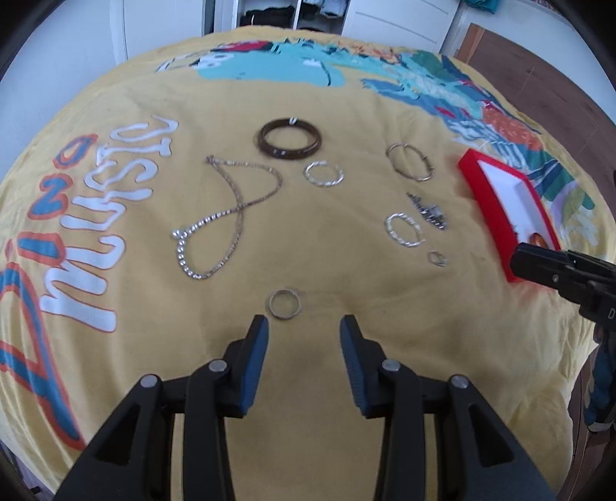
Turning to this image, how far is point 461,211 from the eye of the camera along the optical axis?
24.7 cm

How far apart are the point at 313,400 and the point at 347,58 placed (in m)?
0.79

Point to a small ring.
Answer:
(285, 303)

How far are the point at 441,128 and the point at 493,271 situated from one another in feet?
0.99

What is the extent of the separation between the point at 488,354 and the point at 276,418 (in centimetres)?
19.4

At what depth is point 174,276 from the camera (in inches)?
5.81

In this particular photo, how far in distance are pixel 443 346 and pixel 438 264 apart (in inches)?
3.11

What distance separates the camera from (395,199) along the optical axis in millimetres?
233

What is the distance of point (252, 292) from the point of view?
0.15 metres

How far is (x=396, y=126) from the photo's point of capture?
313mm

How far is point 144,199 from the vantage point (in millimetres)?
174

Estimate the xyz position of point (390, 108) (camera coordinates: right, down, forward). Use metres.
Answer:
(0.155, -0.276, 0.346)

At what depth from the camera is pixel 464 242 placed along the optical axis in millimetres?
223

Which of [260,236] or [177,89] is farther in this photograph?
[177,89]

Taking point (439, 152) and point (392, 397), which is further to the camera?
point (439, 152)

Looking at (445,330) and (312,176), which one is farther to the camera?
(312,176)

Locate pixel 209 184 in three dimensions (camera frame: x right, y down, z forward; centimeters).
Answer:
(-8.7, -6.9, 19.6)

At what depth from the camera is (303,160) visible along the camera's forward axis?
23.6 cm
